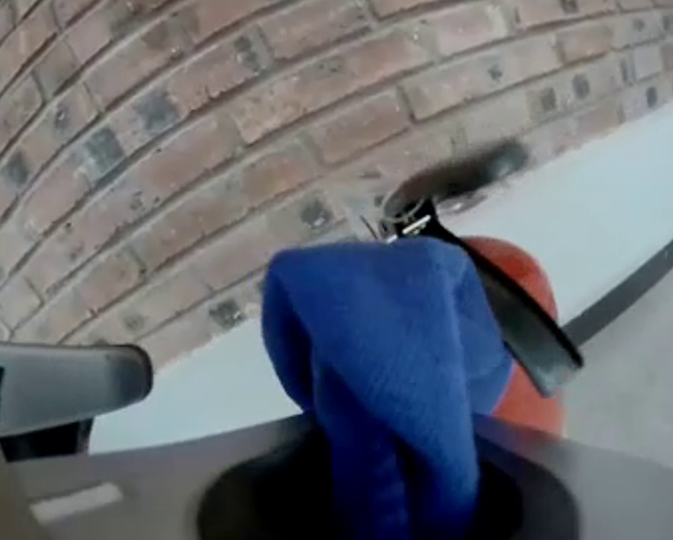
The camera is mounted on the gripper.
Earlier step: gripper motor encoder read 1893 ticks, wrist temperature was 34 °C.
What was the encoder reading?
1893 ticks

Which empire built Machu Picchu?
The Inca Empire

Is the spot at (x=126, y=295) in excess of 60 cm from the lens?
No

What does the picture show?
A blue cloth is held up close to the camera, with a black strap-like object and something red behind it, near a brick wall with a white strip along its base.

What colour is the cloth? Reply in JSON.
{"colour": "blue"}

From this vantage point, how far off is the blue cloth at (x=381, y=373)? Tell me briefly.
About 7.6 cm.

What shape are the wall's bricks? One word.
Rectangular

